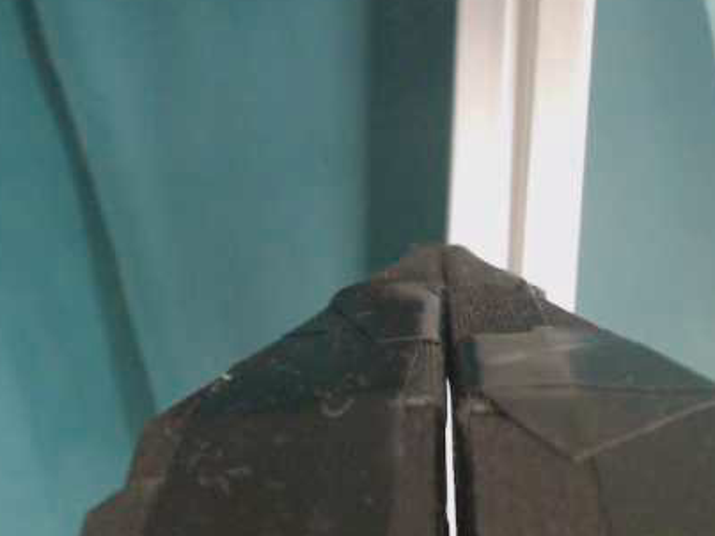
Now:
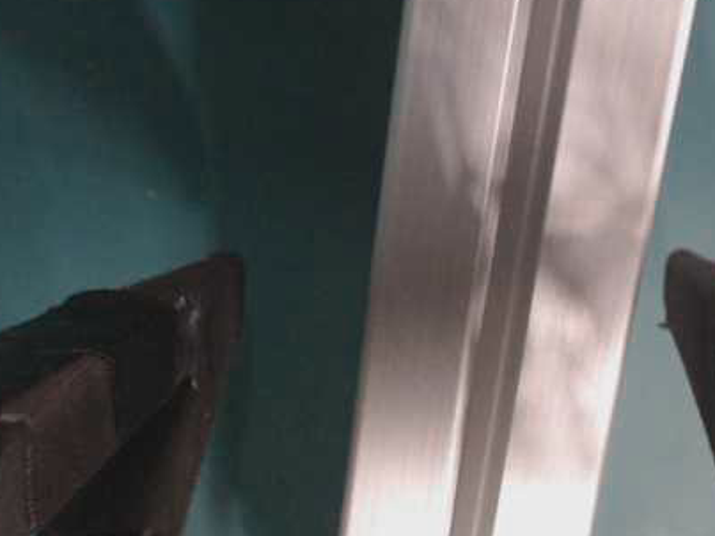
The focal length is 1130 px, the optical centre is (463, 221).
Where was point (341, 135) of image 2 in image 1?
[430, 122]
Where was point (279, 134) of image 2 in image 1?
[394, 124]
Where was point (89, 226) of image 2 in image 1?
[288, 188]
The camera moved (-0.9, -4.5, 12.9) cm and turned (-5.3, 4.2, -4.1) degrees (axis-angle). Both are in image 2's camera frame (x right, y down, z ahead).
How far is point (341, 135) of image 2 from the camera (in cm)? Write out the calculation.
Match in image 1: (430, 122)
Lens distortion: small
Corrected for the turn = (430, 122) rotated by (5.3, -4.2, 4.1) degrees = (357, 10)
Parallax in y = 10 − 135 = -125 px
Pixels from centre = 10 − 221 = -211 px
Depth = (focal length × move down − pixels from centre × move ahead) / parallax = (1130 × (-4.5) − (-211) × 12.9) / (-125) = (-5085 − (-2721.9)) / (-125) = -2363.1 / (-125) = 18.9 cm
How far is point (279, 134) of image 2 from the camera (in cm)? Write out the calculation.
Match in image 1: (394, 124)
Lens distortion: small
Corrected for the turn = (394, 124) rotated by (5.3, -4.2, 4.1) degrees = (320, 9)
Parallax in y = 9 − 134 = -125 px
Pixels from centre = 9 − 221 = -212 px
Depth = (focal length × move down − pixels from centre × move ahead) / parallax = (1130 × (-4.5) − (-212) × 12.9) / (-125) = (-5085 − (-2734.8)) / (-125) = -2350.2 / (-125) = 18.8 cm
